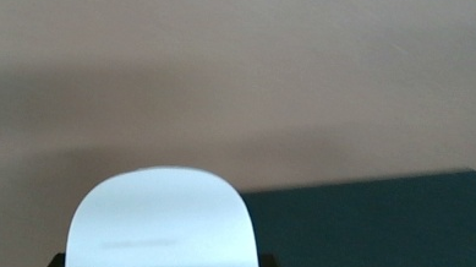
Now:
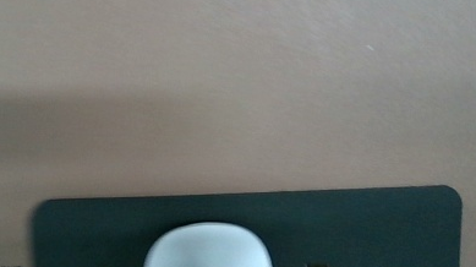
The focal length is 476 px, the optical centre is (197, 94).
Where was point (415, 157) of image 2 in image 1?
[442, 145]
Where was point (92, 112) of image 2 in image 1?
[147, 122]
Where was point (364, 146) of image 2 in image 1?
[395, 138]
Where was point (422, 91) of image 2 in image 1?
[448, 84]
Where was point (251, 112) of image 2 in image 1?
[291, 113]
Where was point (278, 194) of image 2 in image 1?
[318, 185]
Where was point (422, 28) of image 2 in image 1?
[446, 27]
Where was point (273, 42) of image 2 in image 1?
[309, 48]
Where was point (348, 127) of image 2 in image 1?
[380, 122]
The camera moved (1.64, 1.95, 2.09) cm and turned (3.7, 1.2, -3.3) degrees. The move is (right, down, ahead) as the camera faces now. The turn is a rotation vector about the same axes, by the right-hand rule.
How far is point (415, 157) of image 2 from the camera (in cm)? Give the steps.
Match in image 1: (442, 145)
Lens distortion: small
Without the rotation = (442, 145) rotated by (-3.7, -1.2, 3.3) degrees = (428, 189)
Parallax in y = 189 - 157 = 32 px
Pixels from centre = 189 - 94 = 95 px
Depth = (focal length · move down - pixels from centre · move ahead) / parallax = (476 · 1.95 - 95 · 2.09) / 32 = (928.2 - 198.55) / 32 = 729.65 / 32 = 22.8 cm
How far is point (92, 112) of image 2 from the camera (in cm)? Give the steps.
Match in image 1: (147, 122)
Lens distortion: small
Without the rotation = (147, 122) rotated by (-3.7, -1.2, 3.3) degrees = (134, 150)
Parallax in x = 134 - 92 = 42 px
Pixels from centre = 134 - 197 = -63 px
Depth = (focal length · move right - pixels from centre · move ahead) / parallax = (476 · 1.64 - (-63) · 2.09) / 42 = (780.64 - (-131.67)) / 42 = 912.31 / 42 = 21.7 cm
